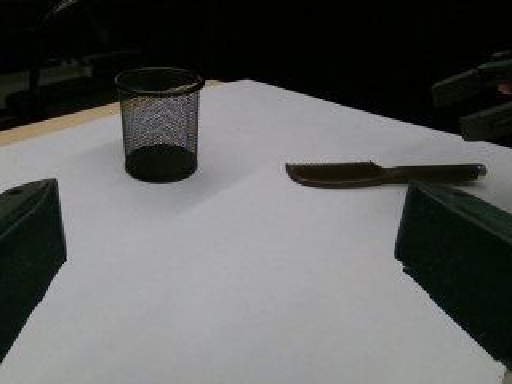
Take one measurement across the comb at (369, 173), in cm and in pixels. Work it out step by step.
Physical span ≈ 22.4 cm
Edges: (289, 177), (487, 169)
Apparent span = √((487 − 289)² + (177 − 169)²) = 198 px
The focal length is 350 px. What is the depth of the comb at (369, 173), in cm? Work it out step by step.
Distance from the camera = focal length × physical span / apparent span = 350 × 22.4 / 198 = 39.6 cm
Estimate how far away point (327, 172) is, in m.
0.392
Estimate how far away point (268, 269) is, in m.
0.272
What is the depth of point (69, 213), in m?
0.320
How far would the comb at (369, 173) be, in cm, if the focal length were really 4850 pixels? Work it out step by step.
Distance from the camera = focal length × physical span / apparent span = 4850 × 22.4 / 198 = 548.7 cm
